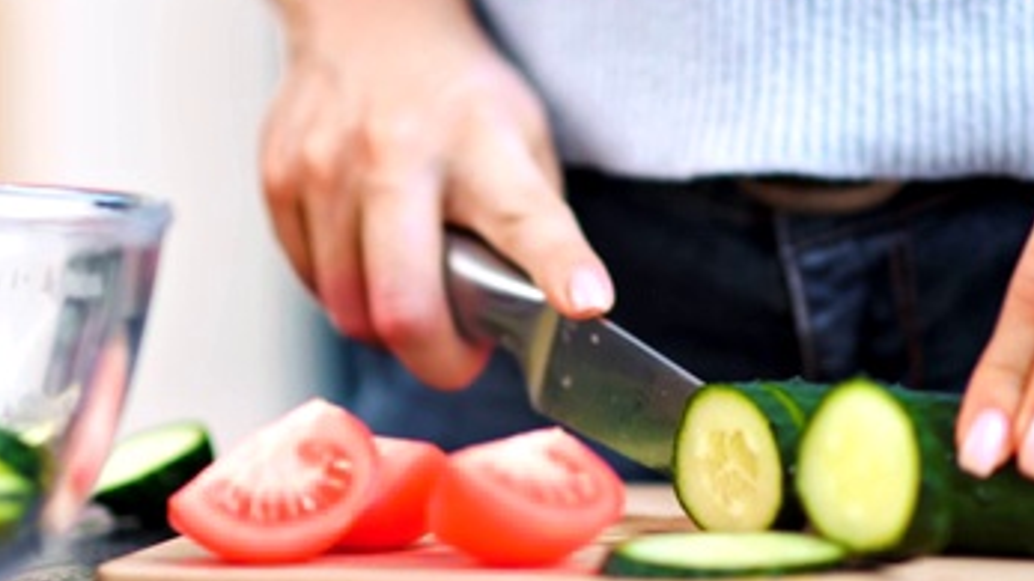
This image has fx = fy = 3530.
Teleop here, how wide is the kitchen knife at (x=570, y=359) so I can set the jaws, in centimetres? Tell me briefly. Answer: About 3.4 cm.
Looking at this photo, is the blue denim jeans at (x=955, y=299) or the sliced tomato at (x=281, y=487) farther from where the picture was taken? Tell me briefly. Answer: The blue denim jeans, I'd say.
Looking at this photo, is the kitchen knife at (x=570, y=359) or the cucumber at (x=1005, y=510) farther from where the picture was taken? Tell me briefly. Answer: The kitchen knife lies farther out.
